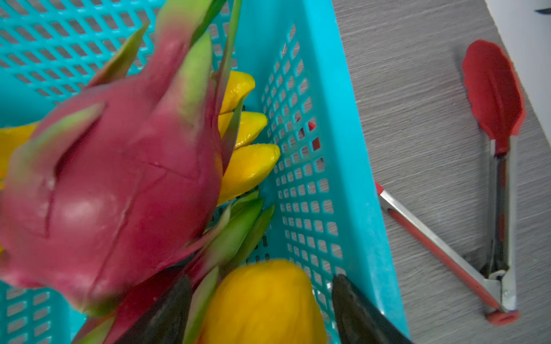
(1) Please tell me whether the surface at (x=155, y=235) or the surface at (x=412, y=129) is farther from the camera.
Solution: surface at (x=412, y=129)
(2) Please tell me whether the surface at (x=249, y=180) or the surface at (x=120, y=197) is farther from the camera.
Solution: surface at (x=249, y=180)
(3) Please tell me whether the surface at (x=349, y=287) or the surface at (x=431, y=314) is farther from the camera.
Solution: surface at (x=431, y=314)
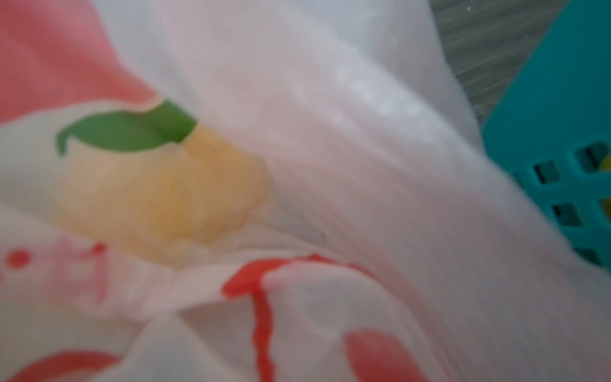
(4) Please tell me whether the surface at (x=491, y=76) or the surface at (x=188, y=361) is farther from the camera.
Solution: surface at (x=491, y=76)
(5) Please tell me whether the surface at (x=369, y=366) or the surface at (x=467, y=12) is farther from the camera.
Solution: surface at (x=467, y=12)
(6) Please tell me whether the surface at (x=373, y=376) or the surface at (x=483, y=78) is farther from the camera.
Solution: surface at (x=483, y=78)
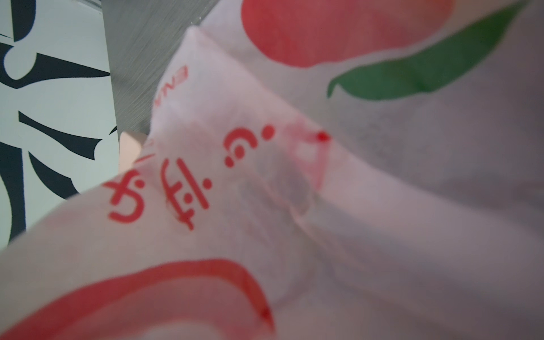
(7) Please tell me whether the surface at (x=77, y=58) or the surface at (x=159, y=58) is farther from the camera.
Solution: surface at (x=77, y=58)
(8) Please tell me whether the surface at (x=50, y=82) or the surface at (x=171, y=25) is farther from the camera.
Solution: surface at (x=50, y=82)
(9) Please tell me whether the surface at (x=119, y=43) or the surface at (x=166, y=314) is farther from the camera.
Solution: surface at (x=119, y=43)
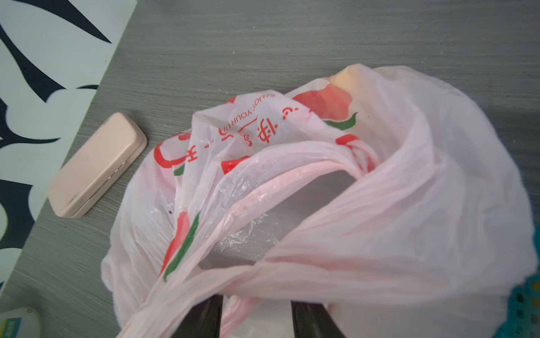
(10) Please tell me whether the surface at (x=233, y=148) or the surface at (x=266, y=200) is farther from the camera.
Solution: surface at (x=233, y=148)
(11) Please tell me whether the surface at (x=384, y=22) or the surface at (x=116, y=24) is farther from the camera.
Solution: surface at (x=116, y=24)
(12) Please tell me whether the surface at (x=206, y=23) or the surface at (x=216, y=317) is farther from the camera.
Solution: surface at (x=206, y=23)
